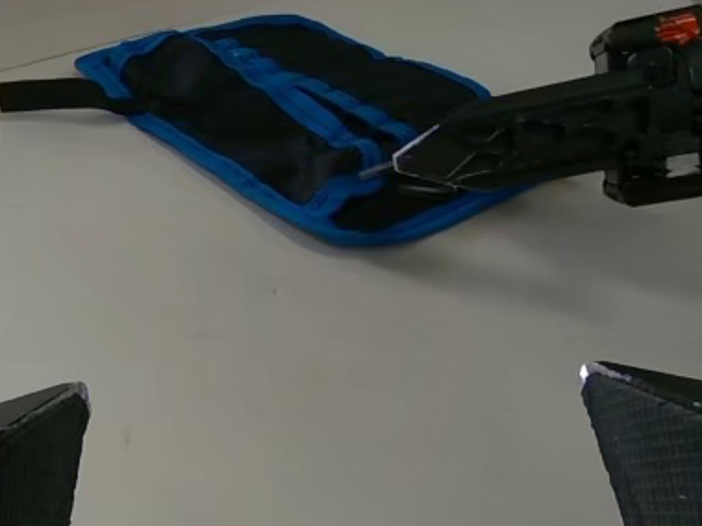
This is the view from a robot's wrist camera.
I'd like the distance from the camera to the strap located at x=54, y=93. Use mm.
325 mm
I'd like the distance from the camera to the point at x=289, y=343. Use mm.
223 mm
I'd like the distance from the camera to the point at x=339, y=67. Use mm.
392 mm
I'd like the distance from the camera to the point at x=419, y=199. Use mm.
292 mm
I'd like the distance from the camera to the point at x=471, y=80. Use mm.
395 mm
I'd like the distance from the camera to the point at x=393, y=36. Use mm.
461 mm
